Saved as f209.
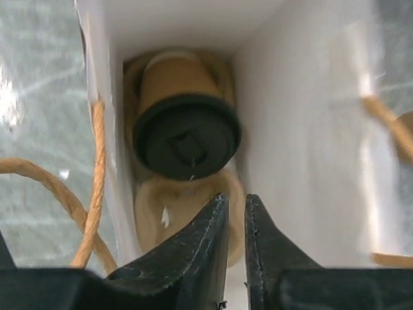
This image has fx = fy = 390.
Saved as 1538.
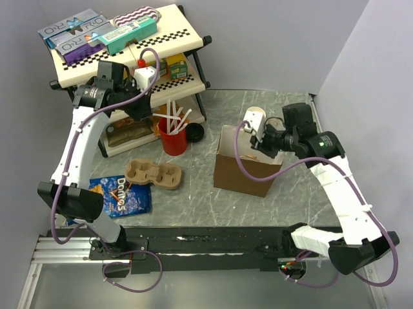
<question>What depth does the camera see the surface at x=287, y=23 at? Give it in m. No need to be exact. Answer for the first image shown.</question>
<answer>Depth: 0.25 meters.</answer>
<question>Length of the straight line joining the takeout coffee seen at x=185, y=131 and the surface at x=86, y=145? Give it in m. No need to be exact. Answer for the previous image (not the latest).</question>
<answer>~0.15 meters</answer>
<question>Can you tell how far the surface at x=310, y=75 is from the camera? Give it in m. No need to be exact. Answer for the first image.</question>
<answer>Depth: 0.24 meters.</answer>
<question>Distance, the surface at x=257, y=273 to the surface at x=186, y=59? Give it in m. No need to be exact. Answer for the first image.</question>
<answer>About 0.31 meters.</answer>
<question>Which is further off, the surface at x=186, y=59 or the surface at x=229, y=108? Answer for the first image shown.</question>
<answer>The surface at x=186, y=59 lies farther out.</answer>
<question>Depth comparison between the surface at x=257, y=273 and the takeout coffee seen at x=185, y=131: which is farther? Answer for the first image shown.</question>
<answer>The more distant is the takeout coffee seen at x=185, y=131.</answer>
